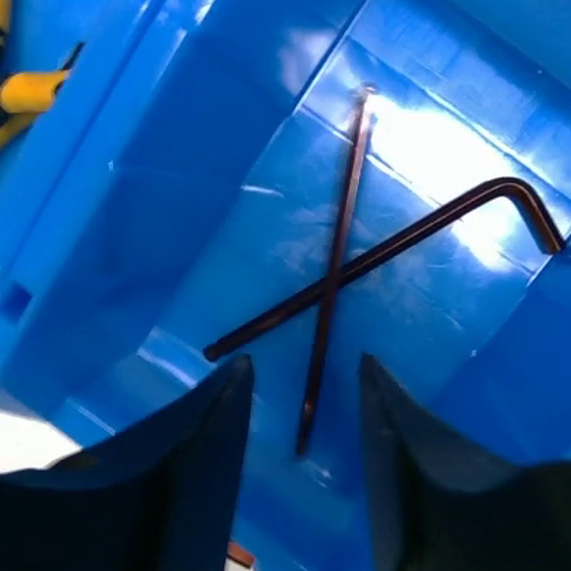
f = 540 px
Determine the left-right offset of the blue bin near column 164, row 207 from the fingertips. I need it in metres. Left 0.047 metres.
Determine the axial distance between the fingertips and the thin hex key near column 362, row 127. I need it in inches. About 4.6 inches.
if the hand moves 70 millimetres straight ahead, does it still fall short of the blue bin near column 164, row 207 No.
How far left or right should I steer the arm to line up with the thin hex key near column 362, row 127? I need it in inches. Right 0.8 inches.
